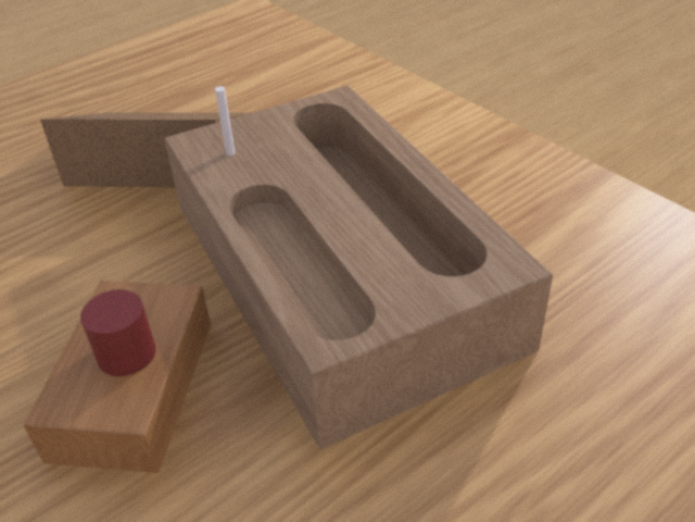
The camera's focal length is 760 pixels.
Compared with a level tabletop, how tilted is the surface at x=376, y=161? around 90°
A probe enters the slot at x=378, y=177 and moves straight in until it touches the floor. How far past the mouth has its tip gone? around 27 millimetres
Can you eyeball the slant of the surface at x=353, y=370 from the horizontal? around 90°
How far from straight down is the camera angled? around 49°
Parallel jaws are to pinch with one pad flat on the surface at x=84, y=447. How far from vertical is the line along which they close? around 90°
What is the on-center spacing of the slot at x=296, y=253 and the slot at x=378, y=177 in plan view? around 62 millimetres
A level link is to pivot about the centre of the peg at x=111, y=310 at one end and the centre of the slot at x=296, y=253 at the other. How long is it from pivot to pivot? around 75 millimetres
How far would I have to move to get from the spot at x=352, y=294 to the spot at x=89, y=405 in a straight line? around 107 millimetres
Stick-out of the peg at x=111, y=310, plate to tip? around 24 millimetres
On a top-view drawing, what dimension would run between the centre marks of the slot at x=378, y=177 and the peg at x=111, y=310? around 132 millimetres
